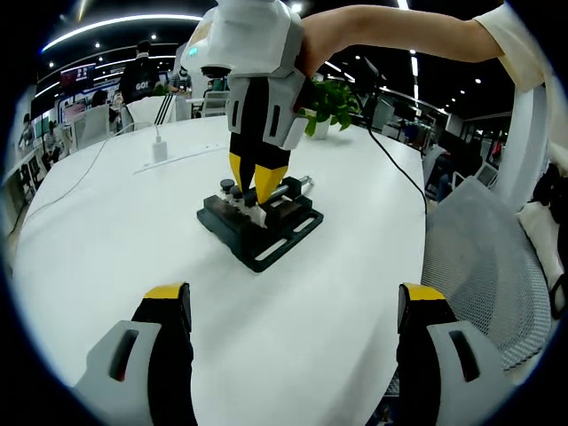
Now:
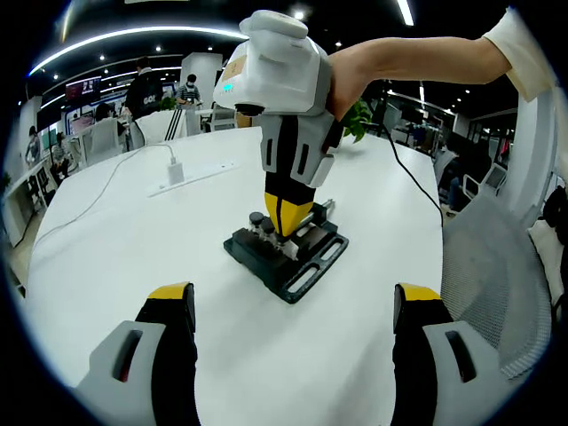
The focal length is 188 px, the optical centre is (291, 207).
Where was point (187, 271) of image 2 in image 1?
[160, 238]
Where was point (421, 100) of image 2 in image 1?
[414, 98]
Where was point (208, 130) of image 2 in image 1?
[198, 117]
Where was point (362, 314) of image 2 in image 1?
[334, 289]
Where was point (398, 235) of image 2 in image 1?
[378, 217]
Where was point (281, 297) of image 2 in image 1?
[248, 265]
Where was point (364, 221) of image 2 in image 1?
[343, 201]
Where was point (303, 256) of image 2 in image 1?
[272, 224]
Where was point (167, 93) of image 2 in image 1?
[160, 81]
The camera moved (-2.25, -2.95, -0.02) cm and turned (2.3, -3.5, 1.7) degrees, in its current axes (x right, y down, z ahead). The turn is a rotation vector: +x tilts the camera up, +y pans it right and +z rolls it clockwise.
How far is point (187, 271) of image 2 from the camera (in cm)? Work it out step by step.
Same point in image 1: (160, 238)
Lens distortion: too large to triangulate
Estimated depth ≈ 21.4 cm
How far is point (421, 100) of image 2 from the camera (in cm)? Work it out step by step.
Same point in image 1: (414, 98)
Lens distortion: too large to triangulate
Estimated depth ≈ 391.6 cm
